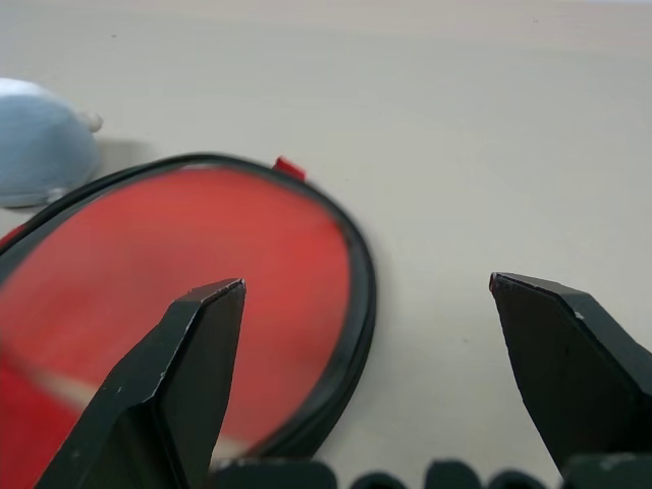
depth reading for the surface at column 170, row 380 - 6 cm
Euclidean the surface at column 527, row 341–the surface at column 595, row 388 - 2 cm
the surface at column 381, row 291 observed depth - 20 cm
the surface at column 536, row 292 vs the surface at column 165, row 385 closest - The surface at column 165, row 385
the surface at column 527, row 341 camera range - 9 cm
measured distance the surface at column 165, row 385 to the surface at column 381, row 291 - 15 cm
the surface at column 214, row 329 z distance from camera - 8 cm
